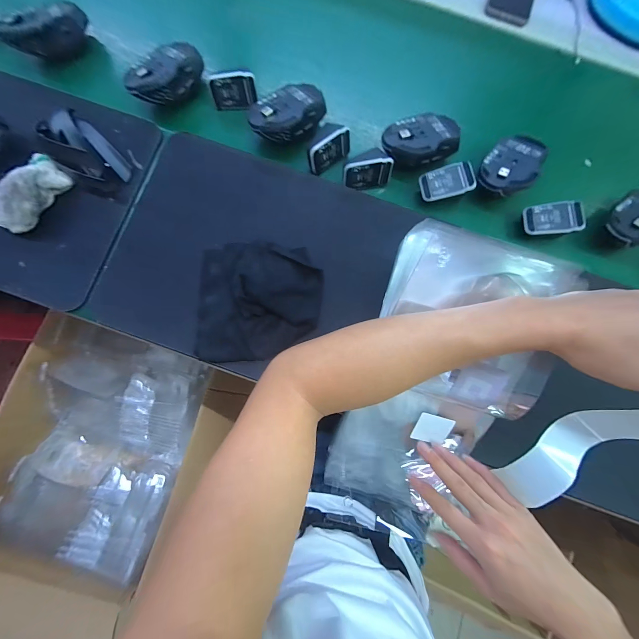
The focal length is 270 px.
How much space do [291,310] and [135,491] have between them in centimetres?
56.8

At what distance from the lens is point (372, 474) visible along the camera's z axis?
1.430ft

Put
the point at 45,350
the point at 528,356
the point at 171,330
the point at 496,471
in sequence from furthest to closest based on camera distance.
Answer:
the point at 45,350, the point at 171,330, the point at 496,471, the point at 528,356

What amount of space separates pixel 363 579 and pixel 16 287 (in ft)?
1.881

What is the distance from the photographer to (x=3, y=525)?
57.2 centimetres

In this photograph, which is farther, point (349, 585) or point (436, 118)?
point (436, 118)

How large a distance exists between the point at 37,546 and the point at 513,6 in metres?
1.433

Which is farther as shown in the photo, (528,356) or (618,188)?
(618,188)

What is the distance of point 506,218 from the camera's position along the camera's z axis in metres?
0.412

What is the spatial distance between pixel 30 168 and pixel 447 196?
55.5cm

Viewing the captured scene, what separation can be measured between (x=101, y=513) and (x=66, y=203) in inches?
23.56

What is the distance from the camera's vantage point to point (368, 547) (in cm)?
36.5

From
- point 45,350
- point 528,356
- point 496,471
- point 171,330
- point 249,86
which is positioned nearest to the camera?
point 528,356

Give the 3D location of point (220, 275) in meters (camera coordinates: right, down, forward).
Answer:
(-0.134, -0.060, 0.371)

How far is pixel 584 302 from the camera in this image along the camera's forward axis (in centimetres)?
20.6

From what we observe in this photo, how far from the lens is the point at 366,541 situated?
37.5 centimetres

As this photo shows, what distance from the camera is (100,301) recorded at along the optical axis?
1.223 ft

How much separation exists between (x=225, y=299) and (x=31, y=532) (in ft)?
2.450

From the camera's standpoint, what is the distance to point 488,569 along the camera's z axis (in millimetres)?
257

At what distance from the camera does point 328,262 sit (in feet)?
1.322

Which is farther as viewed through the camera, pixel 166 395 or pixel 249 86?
pixel 166 395

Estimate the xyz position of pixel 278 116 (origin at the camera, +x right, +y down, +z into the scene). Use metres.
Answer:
(-0.057, -0.282, 0.381)

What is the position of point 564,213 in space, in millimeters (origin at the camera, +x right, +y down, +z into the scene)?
(337, -146, 377)
